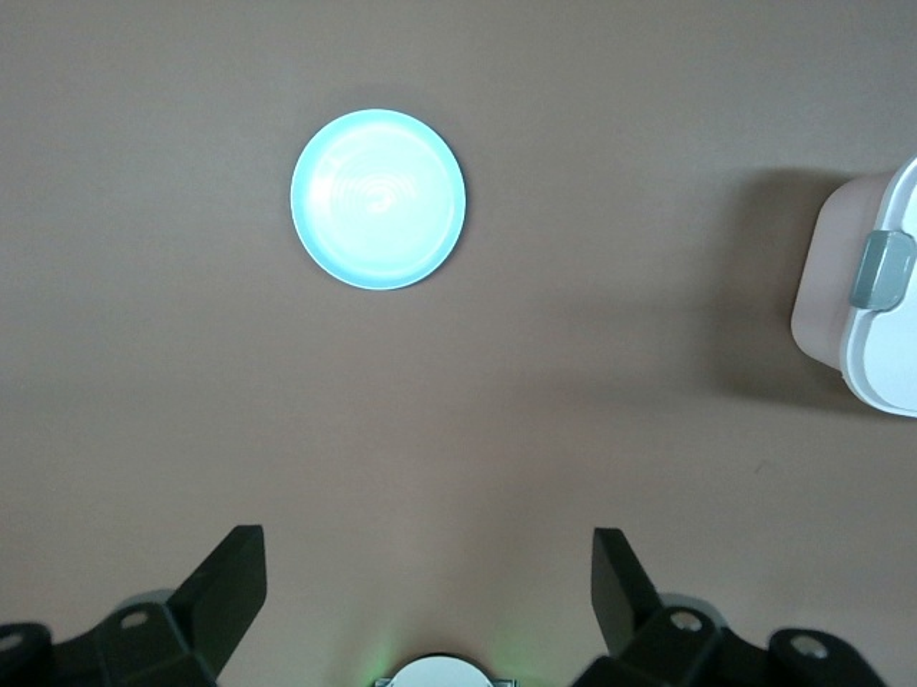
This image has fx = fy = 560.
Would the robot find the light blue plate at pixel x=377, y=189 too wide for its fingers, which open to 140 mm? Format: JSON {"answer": true}
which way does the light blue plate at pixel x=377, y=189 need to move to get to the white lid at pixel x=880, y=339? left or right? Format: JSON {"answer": "right"}
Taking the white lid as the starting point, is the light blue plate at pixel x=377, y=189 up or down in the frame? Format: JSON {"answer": "up"}
